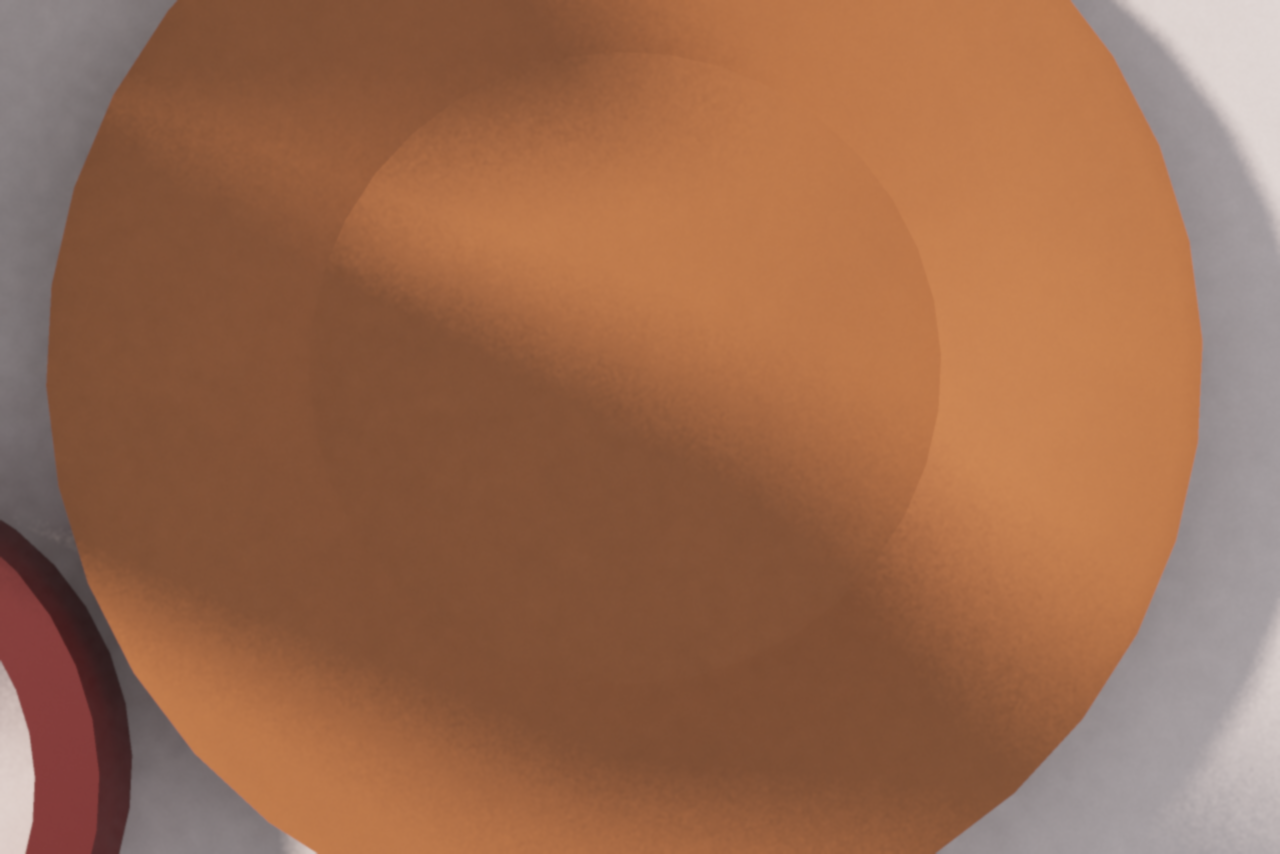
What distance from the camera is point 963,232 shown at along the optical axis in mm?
385

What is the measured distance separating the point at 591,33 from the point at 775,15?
1.14 inches

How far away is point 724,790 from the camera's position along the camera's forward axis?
37.9 centimetres

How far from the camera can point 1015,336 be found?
0.38 m

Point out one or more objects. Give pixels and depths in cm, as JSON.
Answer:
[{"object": "plate", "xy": [624, 411], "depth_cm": 38.8}]

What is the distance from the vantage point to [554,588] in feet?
1.27

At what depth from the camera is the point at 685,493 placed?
388 millimetres

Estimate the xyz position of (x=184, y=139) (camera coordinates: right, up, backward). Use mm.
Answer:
(-70, 44, -378)

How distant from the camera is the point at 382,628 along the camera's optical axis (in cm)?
38.4

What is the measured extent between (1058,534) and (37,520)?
0.526 ft

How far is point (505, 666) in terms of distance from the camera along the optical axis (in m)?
0.39

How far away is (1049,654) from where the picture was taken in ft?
1.23

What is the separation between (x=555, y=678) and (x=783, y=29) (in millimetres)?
107

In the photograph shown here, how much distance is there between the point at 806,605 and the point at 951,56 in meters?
0.09

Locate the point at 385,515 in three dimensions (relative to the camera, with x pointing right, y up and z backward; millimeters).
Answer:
(-40, -14, -388)
